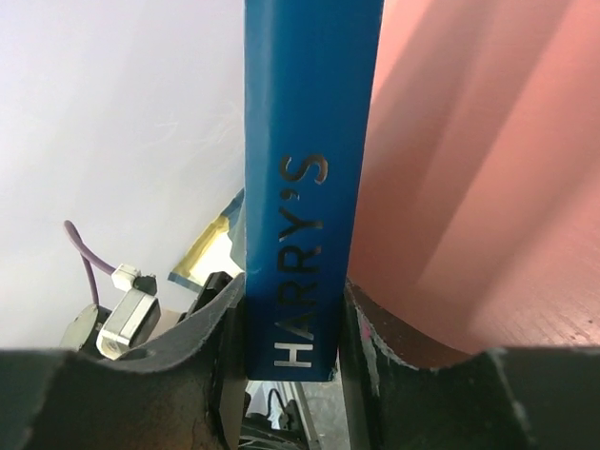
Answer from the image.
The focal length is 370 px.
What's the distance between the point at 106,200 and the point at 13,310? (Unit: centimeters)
distance from the point at 106,200 to the point at 13,310 is roughly 34.3 cm
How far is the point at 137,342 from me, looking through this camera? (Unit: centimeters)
The image puts the point at 137,342 at a depth of 28.4 cm.
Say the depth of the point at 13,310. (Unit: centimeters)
The distance from the camera to the point at 13,310 is 82.1 cm.
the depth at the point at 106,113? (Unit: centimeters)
The estimated depth of the point at 106,113 from the camera is 69.9 cm.
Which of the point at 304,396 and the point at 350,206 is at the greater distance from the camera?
Looking at the point at 304,396 and the point at 350,206, the one further back is the point at 304,396.
